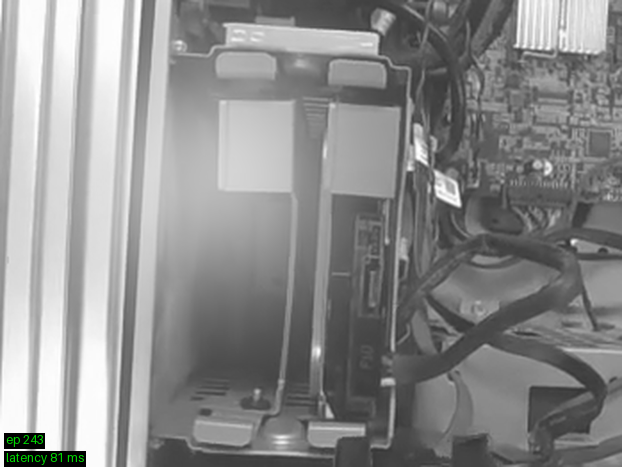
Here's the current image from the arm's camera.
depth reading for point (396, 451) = 202 millimeters
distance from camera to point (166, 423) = 206 millimeters
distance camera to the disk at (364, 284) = 207 millimeters
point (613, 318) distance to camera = 345 millimeters
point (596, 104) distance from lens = 336 millimeters
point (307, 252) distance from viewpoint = 239 millimeters
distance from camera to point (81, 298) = 356 millimeters
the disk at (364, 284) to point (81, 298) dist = 198 millimeters
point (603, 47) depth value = 331 millimeters
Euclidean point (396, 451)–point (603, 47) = 231 millimeters
